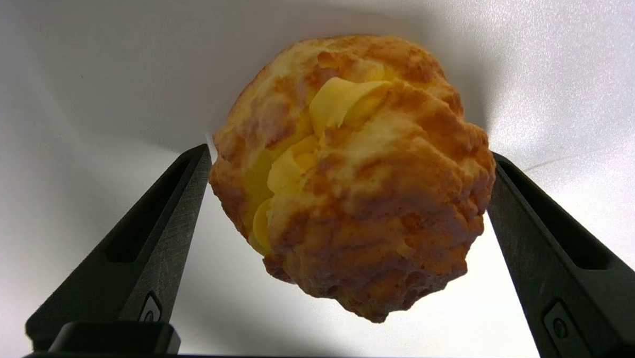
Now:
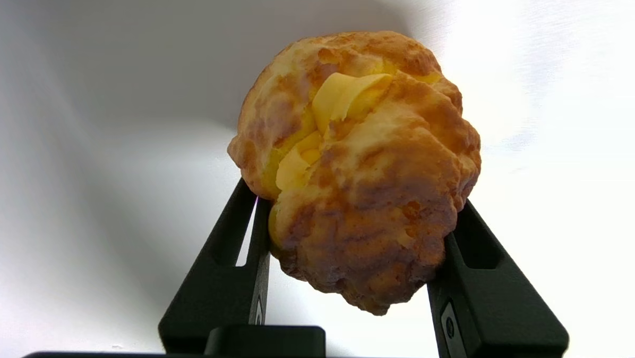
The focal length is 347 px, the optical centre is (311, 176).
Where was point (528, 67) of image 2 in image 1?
[571, 49]
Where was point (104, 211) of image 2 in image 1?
[91, 209]
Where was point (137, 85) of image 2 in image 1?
[116, 71]
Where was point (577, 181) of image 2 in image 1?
[616, 179]
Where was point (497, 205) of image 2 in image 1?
hidden
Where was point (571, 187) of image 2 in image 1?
[609, 185]
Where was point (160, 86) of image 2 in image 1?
[142, 72]
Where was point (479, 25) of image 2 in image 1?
out of view
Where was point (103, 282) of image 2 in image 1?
hidden
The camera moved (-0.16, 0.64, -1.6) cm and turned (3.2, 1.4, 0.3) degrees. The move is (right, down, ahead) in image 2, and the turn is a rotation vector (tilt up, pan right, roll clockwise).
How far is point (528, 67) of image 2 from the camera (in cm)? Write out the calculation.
In image 1: (571, 49)
Lens distortion: small
With the camera's turn undone = (571, 49) rotated by (-3.2, -1.4, -0.3) degrees = (553, 71)
Parallax in x = 553 − 528 = 25 px
Pixels from centre = 553 − 311 = 242 px
Depth = (focal length × move right − pixels from centre × move ahead) / parallax = (347 × (-0.16) − 242 × (-1.6)) / 25 = (-55.52 − (-387.2)) / 25 = 331.68 / 25 = 13.3 cm
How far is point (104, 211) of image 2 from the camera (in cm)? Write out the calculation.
In image 1: (91, 209)
Lens distortion: small
With the camera's turn undone = (91, 209) rotated by (-3.2, -1.4, -0.3) degrees = (78, 231)
Parallax in x = 78 − 104 = -26 px
Pixels from centre = 78 − 311 = -233 px
Depth = (focal length × move right − pixels from centre × move ahead) / parallax = (347 × (-0.16) − (-233) × (-1.6)) / (-26) = (-55.52 − 372.8) / (-26) = -428.32 / (-26) = 16.5 cm
